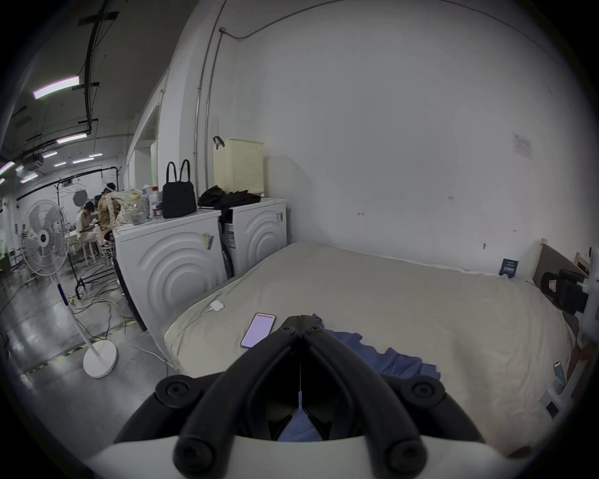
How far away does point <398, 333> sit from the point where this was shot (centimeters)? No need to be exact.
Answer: approximately 48cm
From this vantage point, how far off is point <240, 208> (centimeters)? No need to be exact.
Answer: approximately 101cm
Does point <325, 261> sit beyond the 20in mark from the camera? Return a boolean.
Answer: true
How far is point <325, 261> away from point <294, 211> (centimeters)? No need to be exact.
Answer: approximately 68cm
